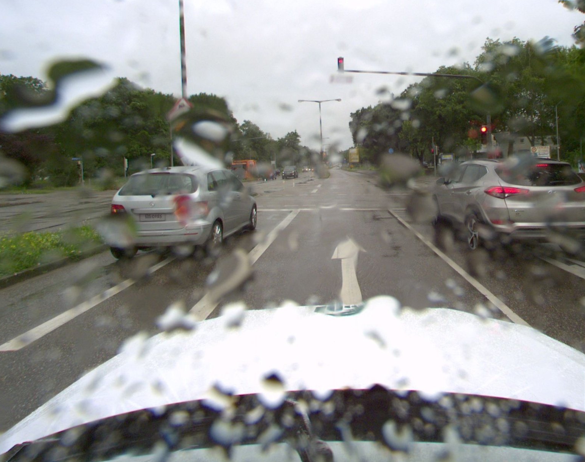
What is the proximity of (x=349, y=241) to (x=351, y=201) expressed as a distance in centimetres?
856

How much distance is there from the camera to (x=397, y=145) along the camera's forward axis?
179ft

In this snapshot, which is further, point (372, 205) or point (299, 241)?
point (372, 205)

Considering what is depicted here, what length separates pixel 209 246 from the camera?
640 cm

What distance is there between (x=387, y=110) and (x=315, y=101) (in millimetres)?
12629

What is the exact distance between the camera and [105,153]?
59.7 m

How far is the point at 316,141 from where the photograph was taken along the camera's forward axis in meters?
46.0

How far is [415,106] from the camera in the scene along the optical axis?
48350 mm

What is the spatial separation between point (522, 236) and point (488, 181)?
3.07ft

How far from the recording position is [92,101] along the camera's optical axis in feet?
192

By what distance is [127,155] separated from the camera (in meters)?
59.6

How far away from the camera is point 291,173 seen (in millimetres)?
52325

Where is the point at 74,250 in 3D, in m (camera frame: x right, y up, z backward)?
(-3.81, -0.28, -7.33)

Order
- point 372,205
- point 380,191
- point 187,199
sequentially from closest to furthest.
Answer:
1. point 187,199
2. point 372,205
3. point 380,191

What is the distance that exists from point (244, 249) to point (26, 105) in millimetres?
80335

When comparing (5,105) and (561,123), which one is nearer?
(561,123)

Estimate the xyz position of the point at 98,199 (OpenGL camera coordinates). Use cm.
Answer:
(-305, 54, -640)

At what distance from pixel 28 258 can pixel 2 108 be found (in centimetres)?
7879

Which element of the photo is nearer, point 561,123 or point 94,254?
point 94,254

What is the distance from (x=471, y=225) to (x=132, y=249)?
5.54 meters

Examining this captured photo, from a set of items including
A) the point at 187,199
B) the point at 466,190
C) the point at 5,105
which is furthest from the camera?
the point at 5,105

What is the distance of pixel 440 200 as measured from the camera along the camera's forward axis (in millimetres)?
8079

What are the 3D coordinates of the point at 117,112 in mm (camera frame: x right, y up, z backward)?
(-26262, 17942, -57966)
